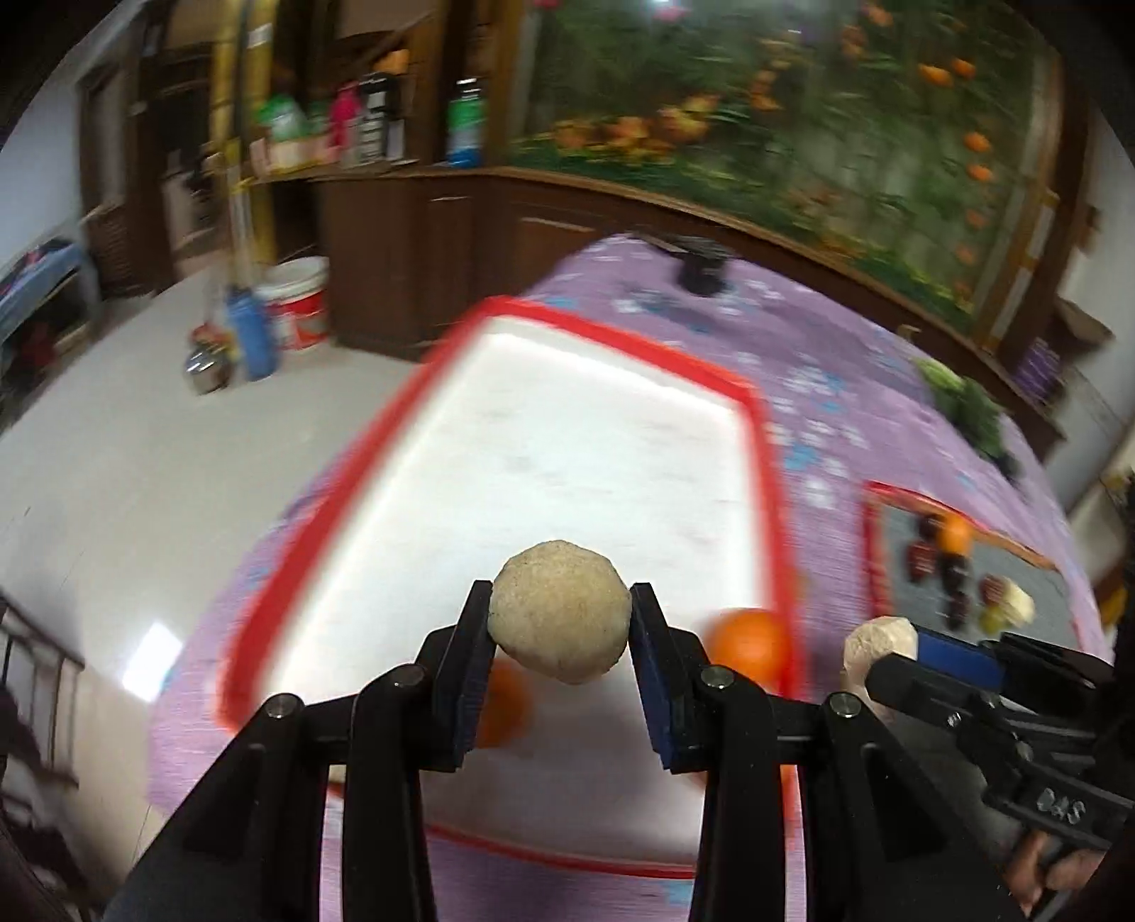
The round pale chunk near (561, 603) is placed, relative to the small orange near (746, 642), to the left in this shot.
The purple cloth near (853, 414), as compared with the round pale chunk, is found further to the right in the image.
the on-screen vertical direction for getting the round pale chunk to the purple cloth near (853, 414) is up
